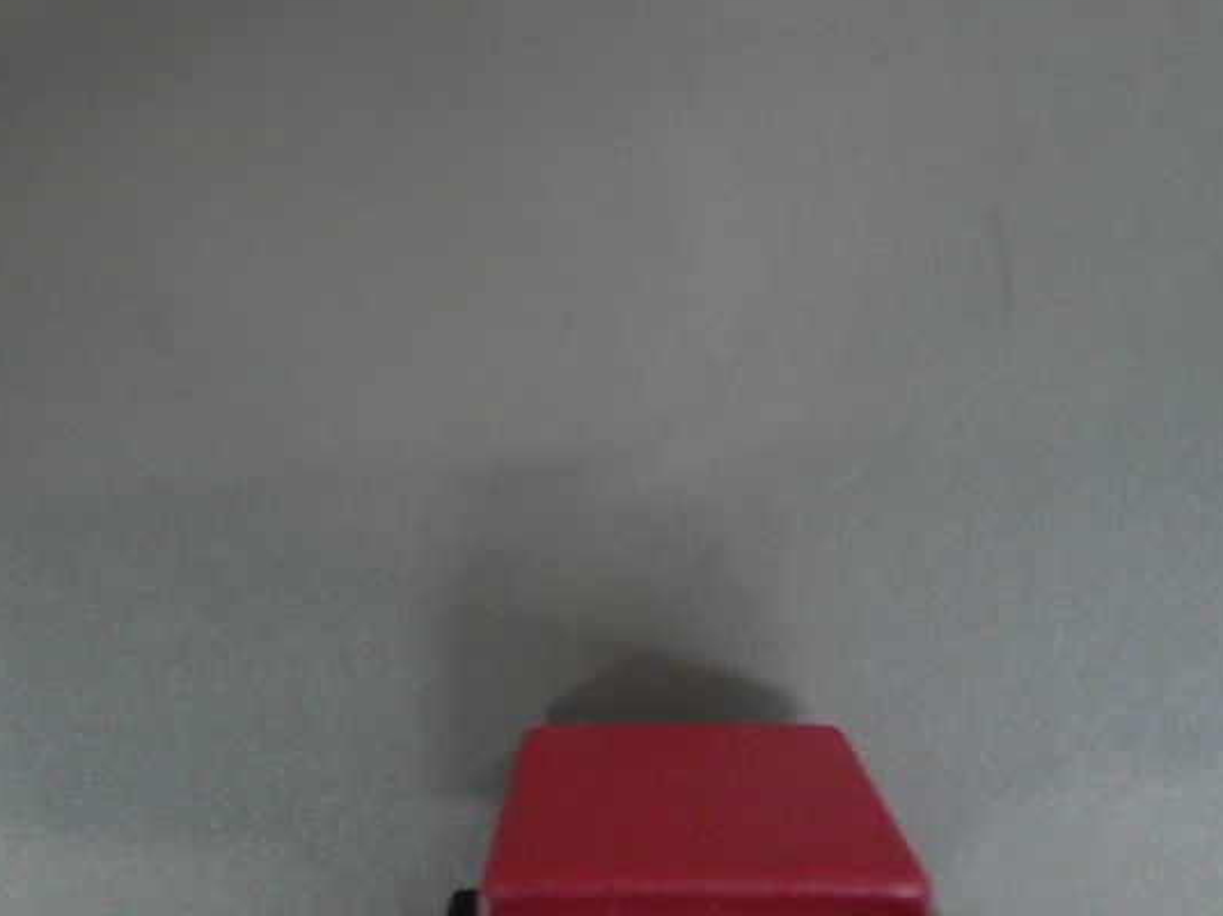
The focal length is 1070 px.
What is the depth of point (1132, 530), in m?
0.173
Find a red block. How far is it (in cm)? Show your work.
Pixel: (626, 818)
Edge pixels: (500, 819), (892, 819)
Apparent size = 892 - 500 = 392 px
Actual size ~ 4.7 cm
Distance from the camera = focal length * actual size / apparent size = 1070 * 4.7 / 392 = 12.8 cm
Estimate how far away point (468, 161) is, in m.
0.170
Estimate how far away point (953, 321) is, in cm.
17.3
